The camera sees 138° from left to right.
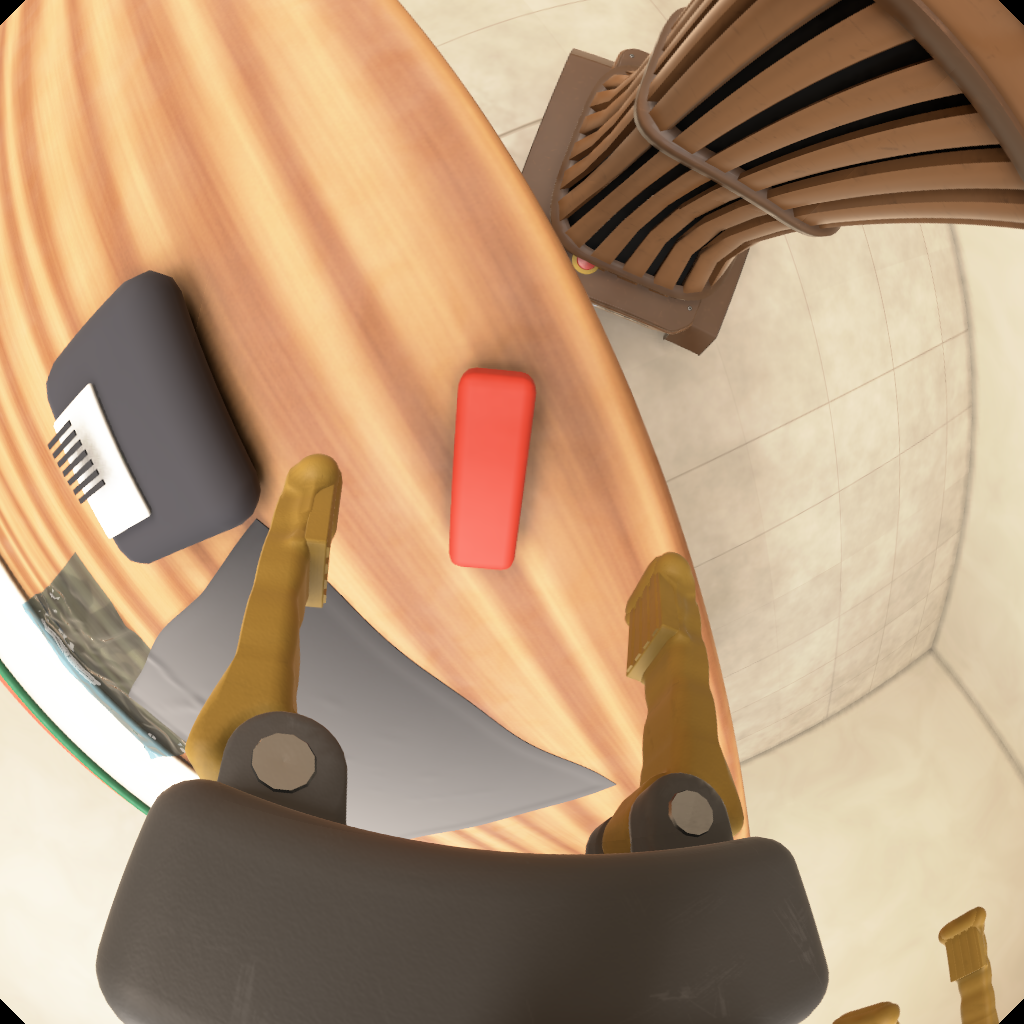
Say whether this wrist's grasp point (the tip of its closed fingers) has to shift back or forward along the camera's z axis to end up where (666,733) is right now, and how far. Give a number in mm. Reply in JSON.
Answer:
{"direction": "back", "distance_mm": 55}

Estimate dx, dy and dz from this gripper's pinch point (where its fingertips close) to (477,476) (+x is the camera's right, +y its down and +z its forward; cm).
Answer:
(-0.9, -2.4, 3.8)

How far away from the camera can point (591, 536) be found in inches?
8.49

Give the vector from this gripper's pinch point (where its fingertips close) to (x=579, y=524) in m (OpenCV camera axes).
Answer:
(0.039, -0.003, 0.077)

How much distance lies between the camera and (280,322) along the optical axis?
0.529 feet

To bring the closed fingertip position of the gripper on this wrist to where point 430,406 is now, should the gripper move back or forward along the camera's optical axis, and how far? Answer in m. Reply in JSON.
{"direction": "forward", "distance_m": 0.048}

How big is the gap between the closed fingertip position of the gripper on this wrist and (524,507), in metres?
0.07

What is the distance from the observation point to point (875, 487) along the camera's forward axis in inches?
40.58

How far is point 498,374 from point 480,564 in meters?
0.09

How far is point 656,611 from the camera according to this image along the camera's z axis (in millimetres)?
112

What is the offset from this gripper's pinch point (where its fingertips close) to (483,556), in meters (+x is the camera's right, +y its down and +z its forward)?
(-0.008, 0.011, 0.056)

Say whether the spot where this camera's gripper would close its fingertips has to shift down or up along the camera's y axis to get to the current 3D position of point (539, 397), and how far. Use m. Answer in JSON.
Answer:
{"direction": "up", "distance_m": 0.060}

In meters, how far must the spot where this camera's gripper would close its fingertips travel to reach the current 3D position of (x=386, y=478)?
0.09

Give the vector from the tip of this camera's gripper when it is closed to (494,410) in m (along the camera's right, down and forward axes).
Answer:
(-0.002, -0.049, 0.025)

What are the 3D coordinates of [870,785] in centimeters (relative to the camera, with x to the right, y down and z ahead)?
(173.2, 132.2, 122.4)

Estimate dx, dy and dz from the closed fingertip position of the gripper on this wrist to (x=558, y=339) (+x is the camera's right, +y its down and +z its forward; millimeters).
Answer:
(25, -83, 35)

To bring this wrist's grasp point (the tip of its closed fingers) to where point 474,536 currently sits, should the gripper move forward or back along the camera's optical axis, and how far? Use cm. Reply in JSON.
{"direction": "forward", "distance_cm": 5.1}

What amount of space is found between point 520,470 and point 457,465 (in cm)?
2.6

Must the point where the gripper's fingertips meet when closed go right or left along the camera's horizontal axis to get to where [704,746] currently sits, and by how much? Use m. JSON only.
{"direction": "right", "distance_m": 0.045}

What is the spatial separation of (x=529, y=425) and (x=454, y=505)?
47mm
